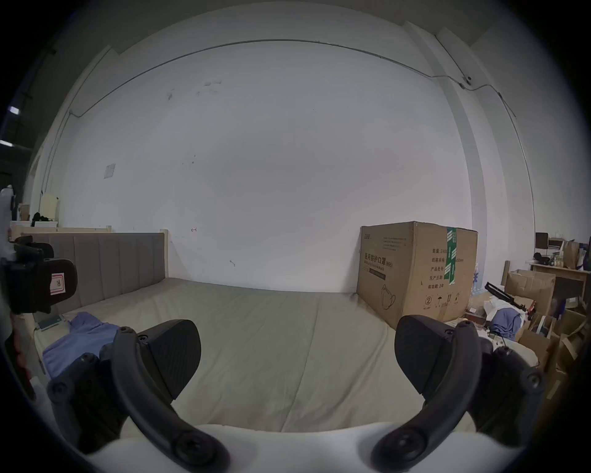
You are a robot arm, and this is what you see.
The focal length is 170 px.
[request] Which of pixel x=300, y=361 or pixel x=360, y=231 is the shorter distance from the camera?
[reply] Pixel x=300, y=361.
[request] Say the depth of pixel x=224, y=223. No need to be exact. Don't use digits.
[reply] One hundred twenty-two centimetres.
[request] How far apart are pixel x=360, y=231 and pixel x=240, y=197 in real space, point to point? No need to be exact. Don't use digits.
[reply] Ninety-two centimetres.
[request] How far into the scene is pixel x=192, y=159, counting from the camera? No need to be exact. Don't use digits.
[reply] One hundred twenty-one centimetres.
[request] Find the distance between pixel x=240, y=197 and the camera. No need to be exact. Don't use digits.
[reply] One hundred twenty-two centimetres.
